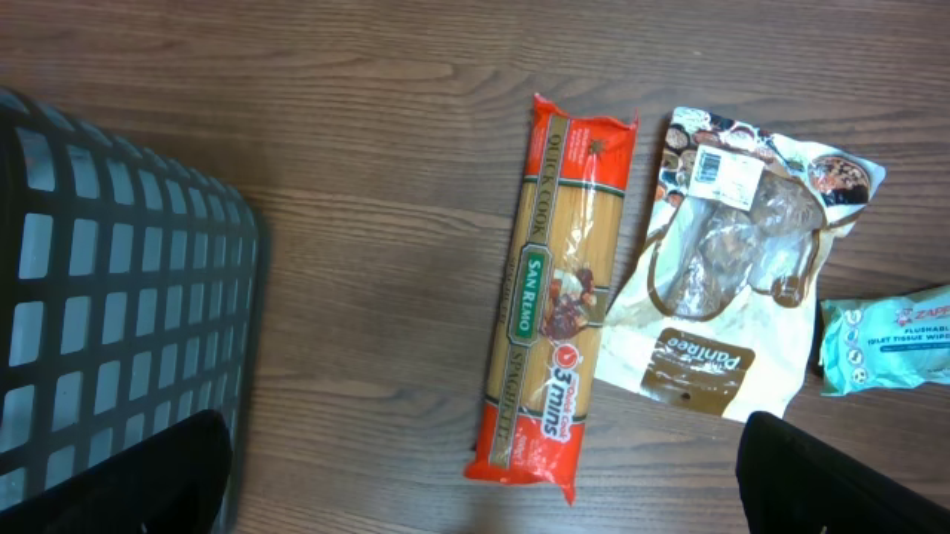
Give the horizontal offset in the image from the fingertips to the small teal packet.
11.9 inches to the right.
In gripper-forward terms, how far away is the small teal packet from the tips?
Approximately 8.8 inches.
